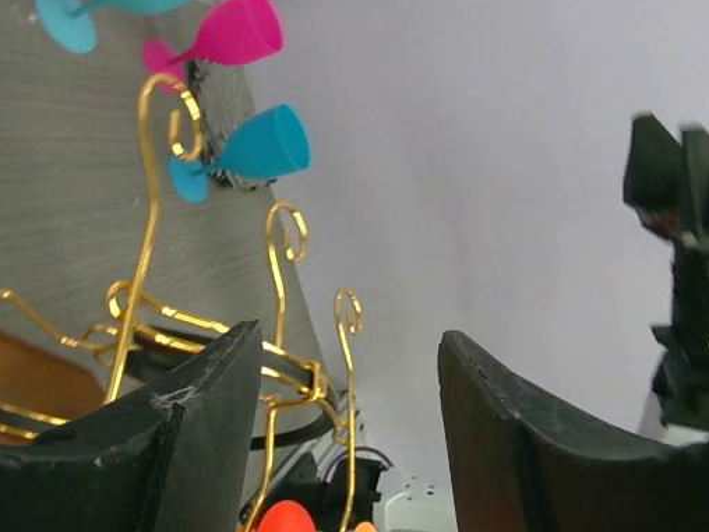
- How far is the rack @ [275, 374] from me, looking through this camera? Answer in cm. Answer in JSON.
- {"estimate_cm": 29.5}
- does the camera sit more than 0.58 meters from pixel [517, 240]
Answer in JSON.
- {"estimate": true}
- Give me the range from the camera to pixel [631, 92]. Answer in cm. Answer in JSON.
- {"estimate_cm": 78.8}
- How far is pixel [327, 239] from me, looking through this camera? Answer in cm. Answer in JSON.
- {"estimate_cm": 98.6}
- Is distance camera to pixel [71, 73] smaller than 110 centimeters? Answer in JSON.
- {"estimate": true}
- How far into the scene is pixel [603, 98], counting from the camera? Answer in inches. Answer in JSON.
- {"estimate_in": 31.5}
